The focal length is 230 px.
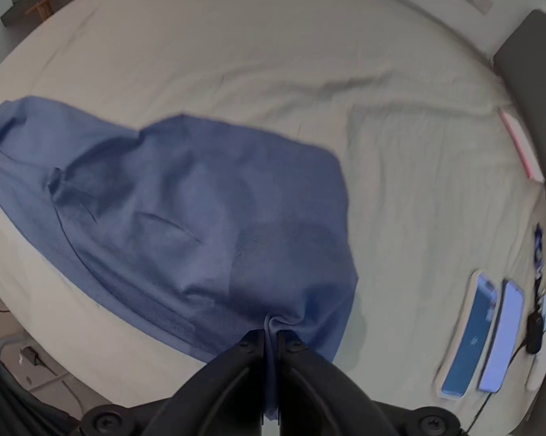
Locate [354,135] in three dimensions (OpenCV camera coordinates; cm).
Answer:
(9.0, -9.3, 23.3)

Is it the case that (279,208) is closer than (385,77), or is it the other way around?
(279,208)

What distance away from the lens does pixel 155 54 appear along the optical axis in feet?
0.824

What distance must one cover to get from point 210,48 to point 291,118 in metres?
0.180

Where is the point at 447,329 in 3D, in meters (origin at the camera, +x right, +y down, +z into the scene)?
(0.193, 0.118, 0.180)

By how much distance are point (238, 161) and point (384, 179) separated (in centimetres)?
15.0

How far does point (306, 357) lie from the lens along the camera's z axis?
0.077 meters

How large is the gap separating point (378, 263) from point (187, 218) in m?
0.172

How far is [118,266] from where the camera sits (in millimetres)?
159

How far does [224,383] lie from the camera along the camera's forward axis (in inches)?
2.42

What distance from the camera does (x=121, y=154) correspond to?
19.0 centimetres

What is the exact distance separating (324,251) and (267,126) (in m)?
0.136

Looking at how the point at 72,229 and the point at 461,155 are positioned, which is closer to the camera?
the point at 72,229

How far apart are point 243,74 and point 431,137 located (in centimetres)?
26.4

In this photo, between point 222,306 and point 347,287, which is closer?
point 222,306

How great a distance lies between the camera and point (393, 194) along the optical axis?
21.7 cm

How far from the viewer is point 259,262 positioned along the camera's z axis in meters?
0.165

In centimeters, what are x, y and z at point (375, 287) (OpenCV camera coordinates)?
(9.3, 6.2, 18.5)

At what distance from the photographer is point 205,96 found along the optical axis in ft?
0.747

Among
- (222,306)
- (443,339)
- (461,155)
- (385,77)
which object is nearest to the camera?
(222,306)

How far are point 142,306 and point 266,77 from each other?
280 mm

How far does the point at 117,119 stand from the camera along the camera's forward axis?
0.208 metres

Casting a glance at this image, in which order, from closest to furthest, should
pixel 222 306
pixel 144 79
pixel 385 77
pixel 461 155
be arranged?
pixel 222 306 → pixel 144 79 → pixel 461 155 → pixel 385 77
